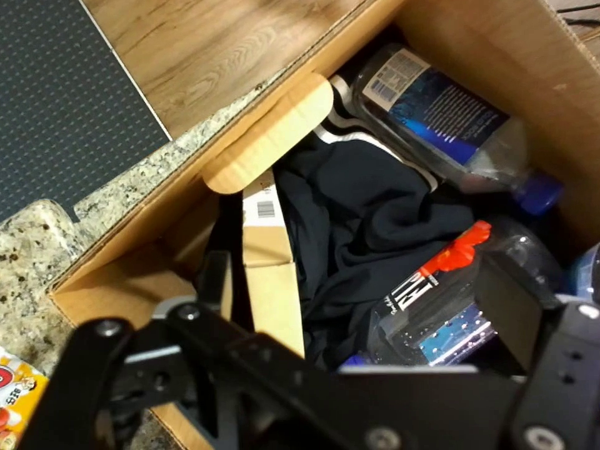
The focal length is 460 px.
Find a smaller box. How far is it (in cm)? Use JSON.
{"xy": [270, 267], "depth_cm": 24.1}
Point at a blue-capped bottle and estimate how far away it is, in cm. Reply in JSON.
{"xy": [445, 129], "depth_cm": 34.9}
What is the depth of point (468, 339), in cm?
34.8
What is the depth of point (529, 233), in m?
0.33
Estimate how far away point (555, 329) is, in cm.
10.5
